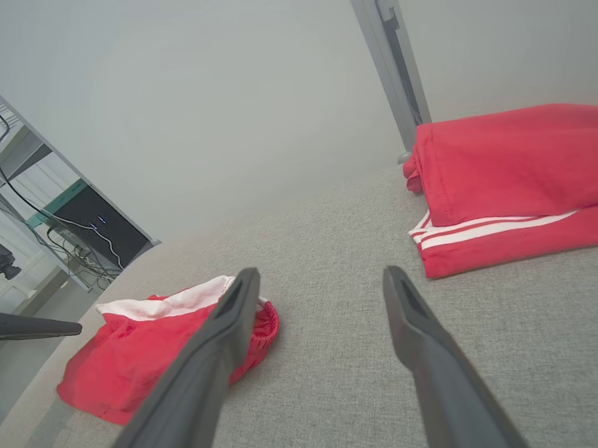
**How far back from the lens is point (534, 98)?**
52.4 centimetres.

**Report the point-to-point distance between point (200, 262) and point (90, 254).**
142.2 centimetres.

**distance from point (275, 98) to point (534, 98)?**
48.6 centimetres.

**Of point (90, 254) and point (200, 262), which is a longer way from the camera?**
Point (90, 254).

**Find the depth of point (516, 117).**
25.8 centimetres.

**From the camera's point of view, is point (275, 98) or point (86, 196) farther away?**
Point (86, 196).

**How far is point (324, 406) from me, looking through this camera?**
19.5 centimetres.

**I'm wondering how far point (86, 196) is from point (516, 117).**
176.9 centimetres.

